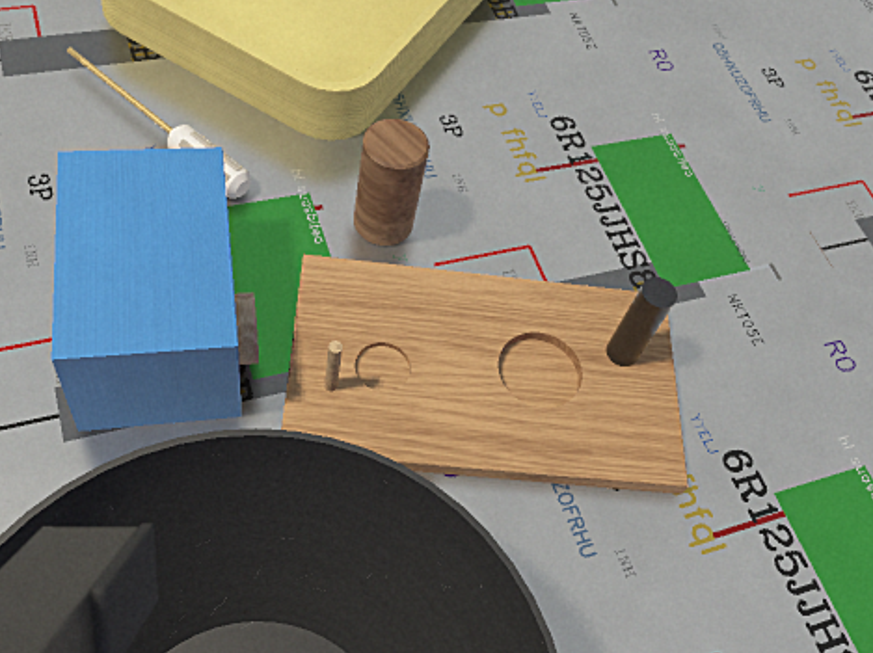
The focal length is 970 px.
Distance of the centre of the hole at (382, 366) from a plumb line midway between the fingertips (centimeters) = 17.5
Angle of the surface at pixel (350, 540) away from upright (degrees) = 27
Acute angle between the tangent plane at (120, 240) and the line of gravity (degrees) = 90
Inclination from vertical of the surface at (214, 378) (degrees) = 0
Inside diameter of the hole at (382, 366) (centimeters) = 2.5
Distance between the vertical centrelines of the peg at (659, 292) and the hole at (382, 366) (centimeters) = 11.5
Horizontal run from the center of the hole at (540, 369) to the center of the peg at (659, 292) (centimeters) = 4.2
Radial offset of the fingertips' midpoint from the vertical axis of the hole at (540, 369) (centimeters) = 19.5
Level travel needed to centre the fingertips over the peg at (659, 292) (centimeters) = 22.5
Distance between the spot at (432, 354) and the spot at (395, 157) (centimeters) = 9.0
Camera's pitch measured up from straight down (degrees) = 33
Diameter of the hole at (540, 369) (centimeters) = 4.0
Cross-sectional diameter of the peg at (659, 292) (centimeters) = 1.6
